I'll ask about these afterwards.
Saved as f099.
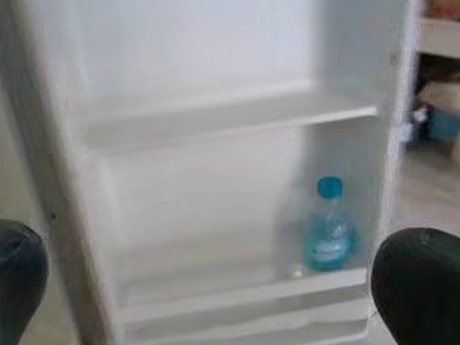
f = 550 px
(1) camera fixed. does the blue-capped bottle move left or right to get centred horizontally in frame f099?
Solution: left
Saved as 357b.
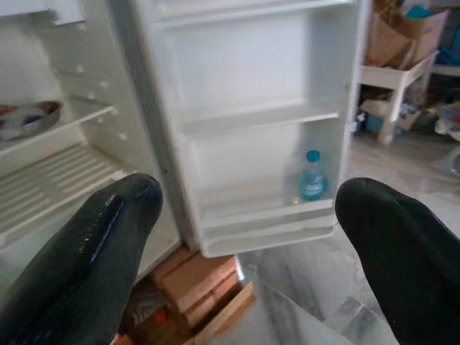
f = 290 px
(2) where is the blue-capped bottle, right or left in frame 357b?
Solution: right
